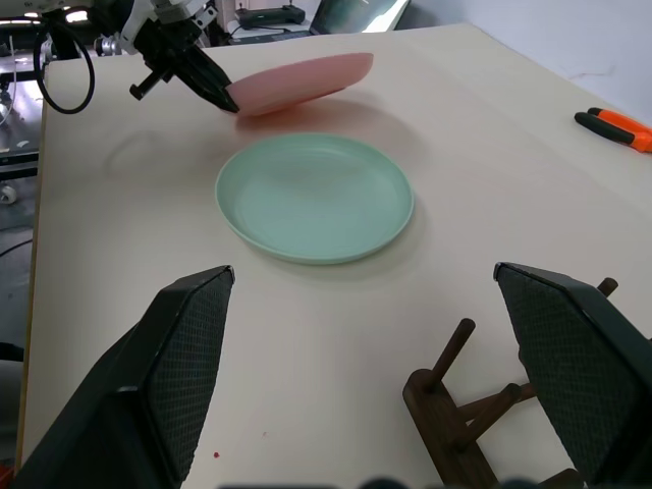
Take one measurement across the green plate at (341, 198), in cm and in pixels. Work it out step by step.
Real span ~ 18.8 cm
Endpoints: (216, 198), (414, 198)
Apparent span = 414 - 216 = 198 px
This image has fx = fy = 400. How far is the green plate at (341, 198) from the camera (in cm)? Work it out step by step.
Distance from the camera = focal length * real span / apparent span = 400 * 18.8 / 198 = 38.0 cm
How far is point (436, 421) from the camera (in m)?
0.241
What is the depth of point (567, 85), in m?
0.628
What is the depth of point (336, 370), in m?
0.277
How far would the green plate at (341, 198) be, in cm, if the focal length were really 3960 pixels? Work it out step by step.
Distance from the camera = focal length * real span / apparent span = 3960 * 18.8 / 198 = 376.0 cm
